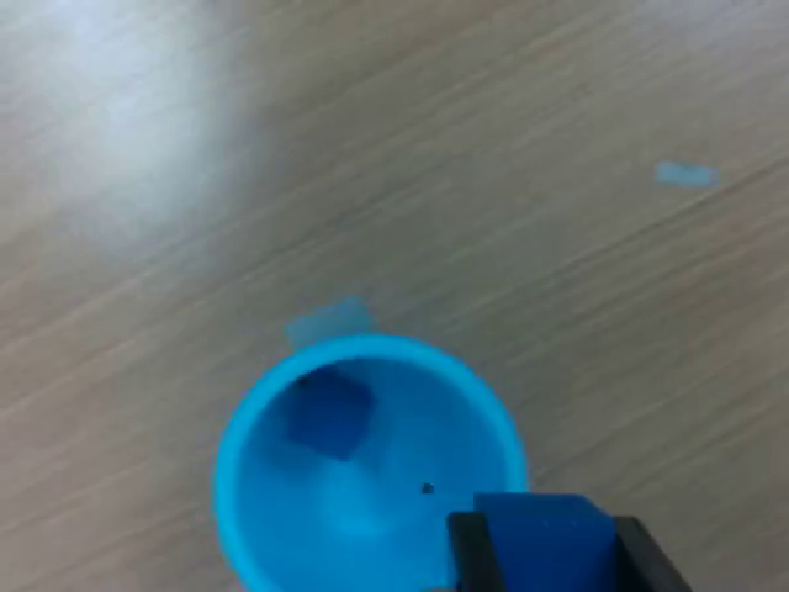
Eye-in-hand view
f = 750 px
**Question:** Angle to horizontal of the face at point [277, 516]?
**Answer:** 81 degrees.

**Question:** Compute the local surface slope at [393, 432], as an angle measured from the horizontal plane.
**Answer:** 2 degrees.

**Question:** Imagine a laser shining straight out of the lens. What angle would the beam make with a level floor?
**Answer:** 84 degrees.

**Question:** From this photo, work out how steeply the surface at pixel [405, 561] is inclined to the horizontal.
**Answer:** 77 degrees.

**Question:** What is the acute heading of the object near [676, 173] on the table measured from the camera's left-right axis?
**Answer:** 6 degrees.

